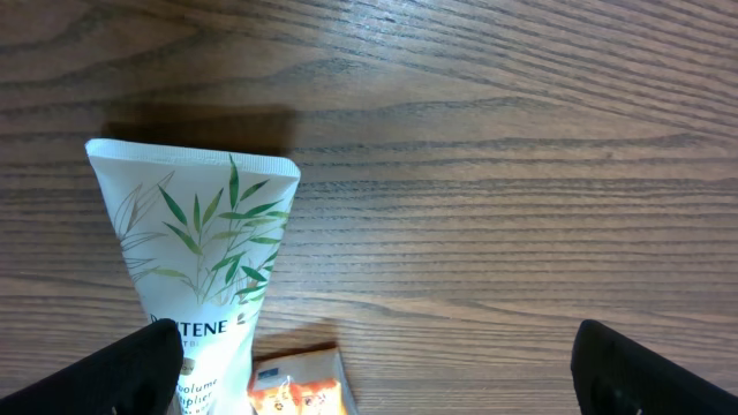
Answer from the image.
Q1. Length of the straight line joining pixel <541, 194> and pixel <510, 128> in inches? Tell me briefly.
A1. Straight-line distance, pixel <541, 194> to pixel <510, 128>: 1.7 in.

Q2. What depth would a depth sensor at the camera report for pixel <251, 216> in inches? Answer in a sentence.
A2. Looking through the camera, pixel <251, 216> is about 5.7 in away.

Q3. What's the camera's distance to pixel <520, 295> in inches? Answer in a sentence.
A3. The distance between the lens and pixel <520, 295> is 9.0 in.

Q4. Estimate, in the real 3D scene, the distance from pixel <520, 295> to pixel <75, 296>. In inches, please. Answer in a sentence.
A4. In the real scene, pixel <520, 295> and pixel <75, 296> are separated by 9.5 in, point to point.

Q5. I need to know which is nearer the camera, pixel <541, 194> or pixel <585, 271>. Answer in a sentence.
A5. Between pixel <585, 271> and pixel <541, 194>, the nearer to the camera turns out to be pixel <541, 194>.

